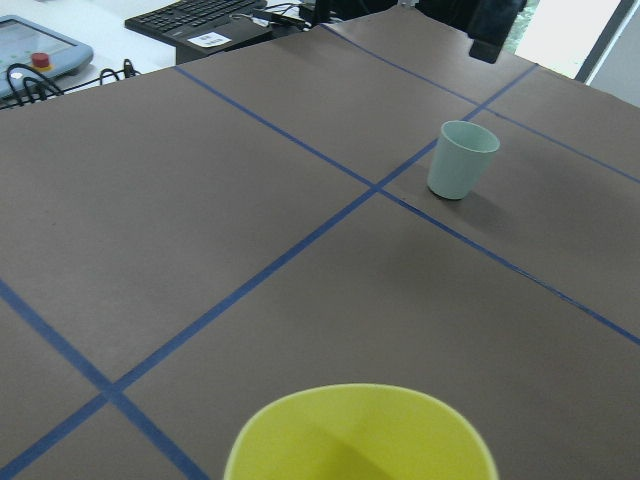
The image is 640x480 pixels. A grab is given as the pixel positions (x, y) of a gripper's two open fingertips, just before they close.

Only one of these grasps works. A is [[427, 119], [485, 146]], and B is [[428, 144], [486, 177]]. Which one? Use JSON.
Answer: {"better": "B", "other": "slips"}

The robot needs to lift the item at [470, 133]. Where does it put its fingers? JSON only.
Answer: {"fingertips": [[431, 138], [495, 165]]}

